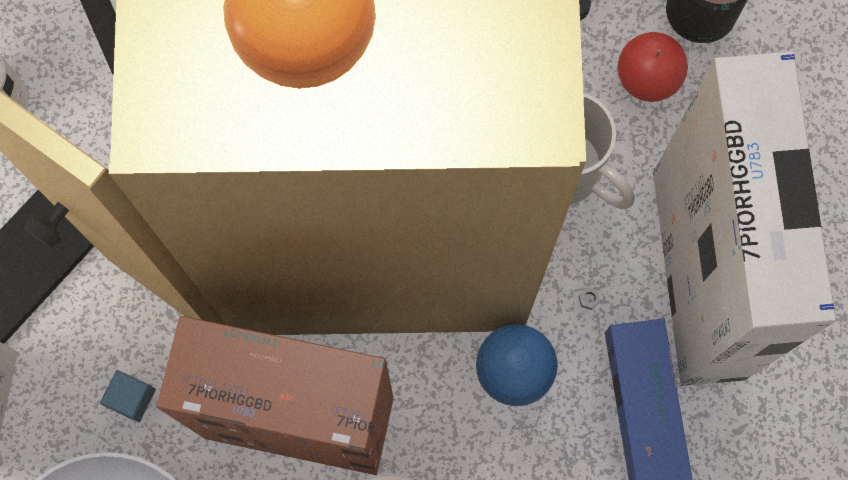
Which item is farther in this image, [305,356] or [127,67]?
[305,356]

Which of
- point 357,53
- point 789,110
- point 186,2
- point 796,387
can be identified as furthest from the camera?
point 796,387

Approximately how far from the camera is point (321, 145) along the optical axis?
2.400 feet

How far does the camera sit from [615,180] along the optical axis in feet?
3.763

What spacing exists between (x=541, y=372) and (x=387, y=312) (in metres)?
0.134

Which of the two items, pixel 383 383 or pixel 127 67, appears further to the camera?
pixel 383 383

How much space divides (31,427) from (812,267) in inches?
25.58

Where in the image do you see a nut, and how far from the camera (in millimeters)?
(591, 292), 1201 millimeters

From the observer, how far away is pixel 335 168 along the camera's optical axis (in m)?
0.728

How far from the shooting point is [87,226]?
1.000 meters

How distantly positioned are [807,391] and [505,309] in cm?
28.0

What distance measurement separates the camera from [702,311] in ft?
3.526

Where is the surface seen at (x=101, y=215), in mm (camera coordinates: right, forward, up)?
(-188, 828, 14)

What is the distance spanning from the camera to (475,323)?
1162 millimetres

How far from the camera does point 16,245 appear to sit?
47.70 inches

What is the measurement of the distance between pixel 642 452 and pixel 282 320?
1.009ft

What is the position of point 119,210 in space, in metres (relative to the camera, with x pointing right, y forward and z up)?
(-0.168, 0.783, 0.016)

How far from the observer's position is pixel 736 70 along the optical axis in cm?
96.2
